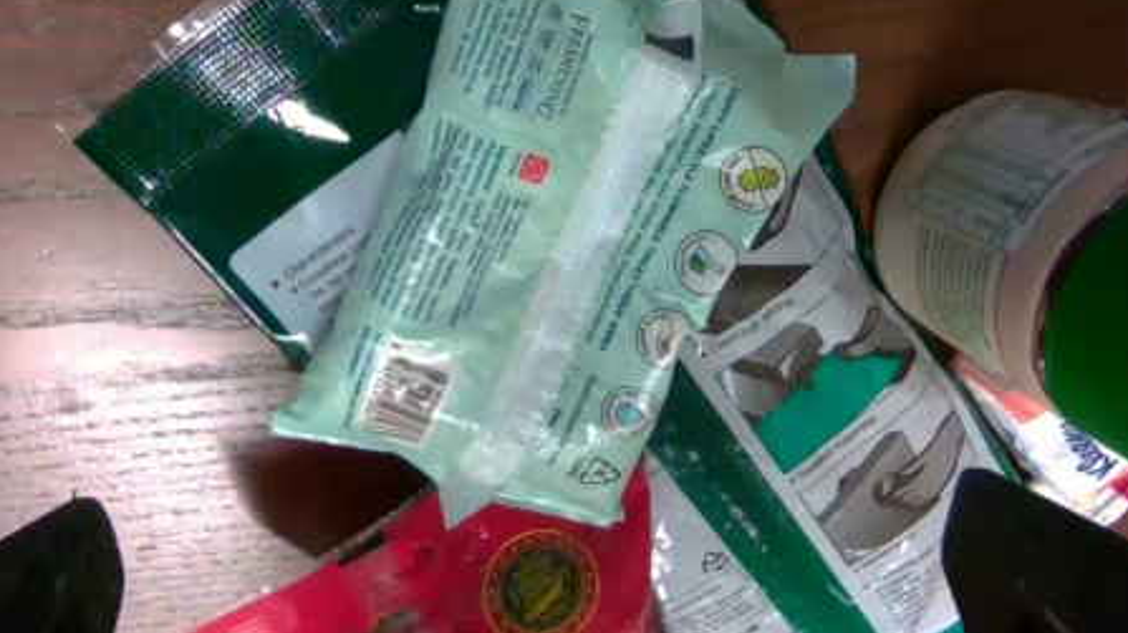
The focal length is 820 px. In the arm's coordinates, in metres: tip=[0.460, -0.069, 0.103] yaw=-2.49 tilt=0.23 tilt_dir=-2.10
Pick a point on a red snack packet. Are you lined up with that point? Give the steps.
Red snack packet: at (478, 616)
Where the gripper would land: (432, 304)
Error right in the image ≈ 0.009 m
Error up in the image ≈ -0.084 m
Image right, in the arm's axes = (cos(yaw), sin(yaw)) = (cos(-2.49), sin(-2.49)) = (-0.795, -0.606)
Image up, in the arm's axes = (-sin(yaw), cos(yaw)) = (0.606, -0.795)
Move = error right · image right + error up · image up = 0.009 · (-0.795, -0.606) + (-0.084) · (0.606, -0.795) = (-0.058, 0.061) m
Target = tip + move = (0.460, -0.069) + (-0.058, 0.061) = (0.402, -0.008) m
Length of the move = √((-0.058)² + 0.061²) = 0.084 m
Lined up (within 0.02 m)? 0.084 ≥ 0.02, so no
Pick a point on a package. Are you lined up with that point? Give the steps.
Package: at (1083, 475)
Where the gripper would land: (432, 304)
Error right in the image ≈ 0.193 m
Error up in the image ≈ -0.077 m
Image right, in the arm's axes = (cos(yaw), sin(yaw)) = (cos(-2.49), sin(-2.49)) = (-0.795, -0.606)
Image up, in the arm's axes = (-sin(yaw), cos(yaw)) = (0.606, -0.795)
Move = error right · image right + error up · image up = 0.193 · (-0.795, -0.606) + (-0.077) · (0.606, -0.795) = (-0.200, -0.056) m
Target = tip + move = (0.460, -0.069) + (-0.200, -0.056) = (0.260, -0.125) m
Length of the move = √((-0.200)² + (-0.056)²) = 0.208 m
Lined up (within 0.02 m)? 0.208 ≥ 0.02, so no
